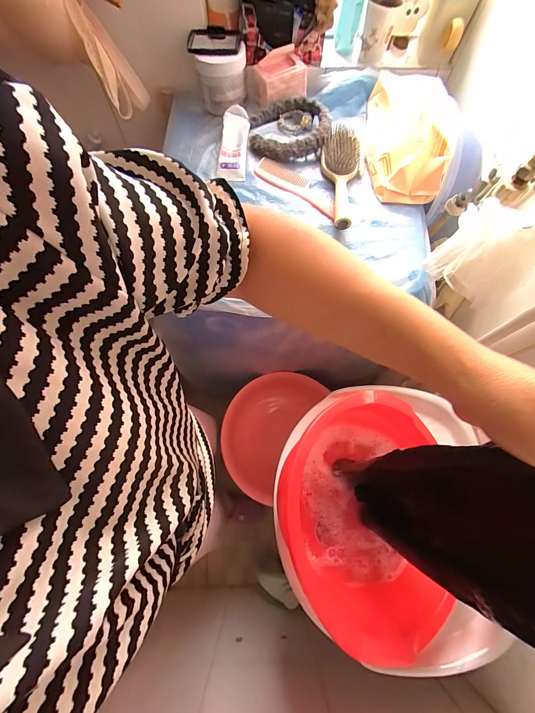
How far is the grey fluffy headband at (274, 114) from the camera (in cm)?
56.8
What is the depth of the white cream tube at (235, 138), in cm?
56.8
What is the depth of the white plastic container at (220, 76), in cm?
57.6
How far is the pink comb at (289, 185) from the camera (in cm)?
54.6
